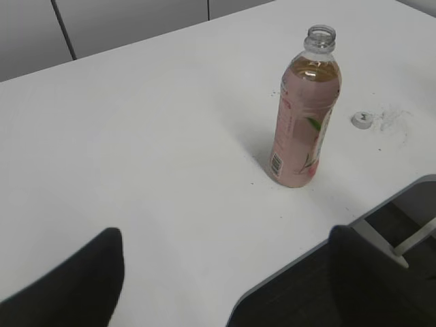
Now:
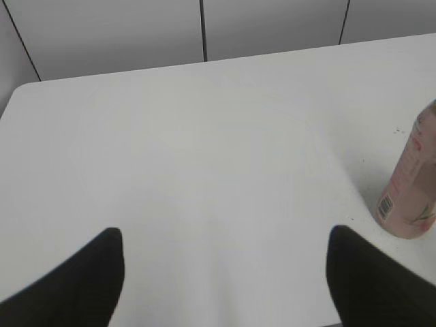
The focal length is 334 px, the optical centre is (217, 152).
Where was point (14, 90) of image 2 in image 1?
out of view
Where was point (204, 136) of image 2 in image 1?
[91, 140]
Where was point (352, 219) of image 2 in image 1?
[252, 183]
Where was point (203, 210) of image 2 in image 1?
[108, 218]
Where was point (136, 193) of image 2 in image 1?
[26, 221]
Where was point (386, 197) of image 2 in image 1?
[275, 156]
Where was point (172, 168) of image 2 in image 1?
[62, 183]
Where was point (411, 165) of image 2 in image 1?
[287, 123]
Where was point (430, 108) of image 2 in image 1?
[290, 68]
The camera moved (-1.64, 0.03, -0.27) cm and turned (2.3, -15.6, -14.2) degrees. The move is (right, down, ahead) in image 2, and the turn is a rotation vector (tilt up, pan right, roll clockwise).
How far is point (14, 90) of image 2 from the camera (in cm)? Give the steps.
Same point in image 1: out of view, so can't triangulate
Depth ≈ 59.4 cm
